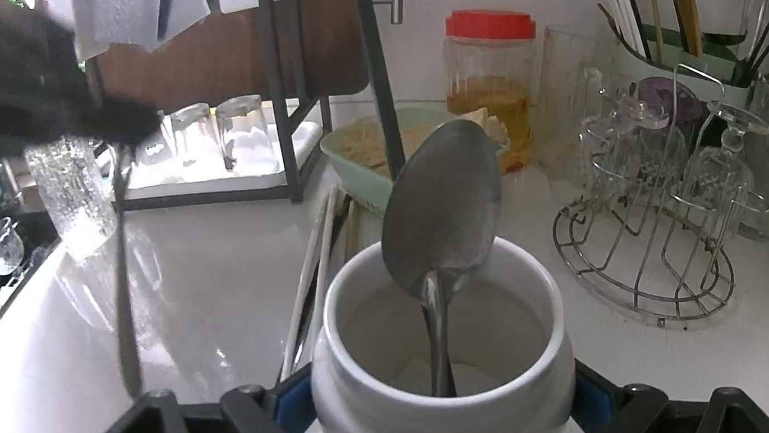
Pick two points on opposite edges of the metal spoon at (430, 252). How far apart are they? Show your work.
Real size ≈ 2.6 cm
Opposite edges: (382, 238), (479, 266)
Size in the image = √((479 − 382)² + (266 − 238)²) = 101 px
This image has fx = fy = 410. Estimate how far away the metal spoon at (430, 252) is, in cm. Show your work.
Depth = focal length × real size ÷ size in the image = 410 × 2.6 ÷ 101 = 10.6 cm
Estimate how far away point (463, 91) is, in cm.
39.2
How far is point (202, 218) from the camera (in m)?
0.367
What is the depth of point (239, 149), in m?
0.406
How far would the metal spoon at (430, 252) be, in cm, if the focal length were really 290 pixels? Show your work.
Depth = focal length × real size ÷ size in the image = 290 × 2.6 ÷ 101 = 7.5 cm
